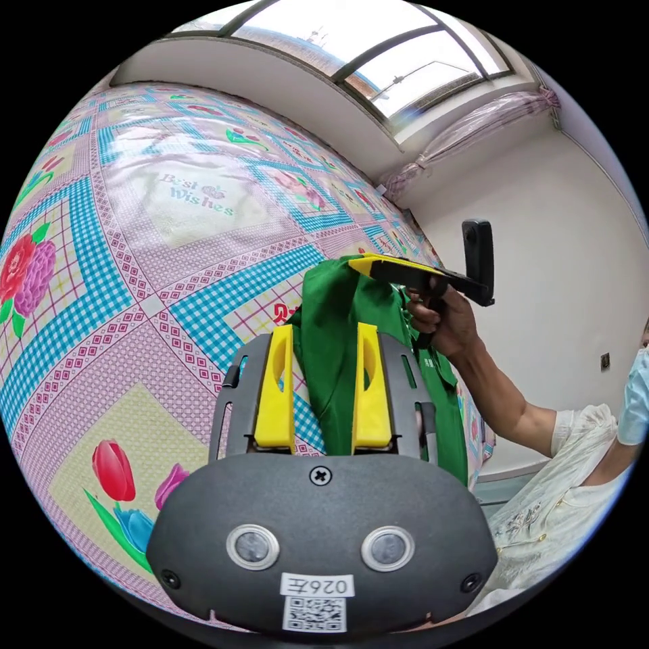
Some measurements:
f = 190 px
[request] Range to the spot at column 323, row 346?
A. 14 centimetres
B. 22 centimetres
[reply] B. 22 centimetres
[request] The spot at column 452, row 388 to the spot at column 246, row 400, how far?
A. 93 centimetres
B. 64 centimetres
[reply] B. 64 centimetres
[request] From where the camera stands, is the spot at column 452, row 388 or the spot at column 218, row 291 closer?
A. the spot at column 452, row 388
B. the spot at column 218, row 291
[reply] B. the spot at column 218, row 291
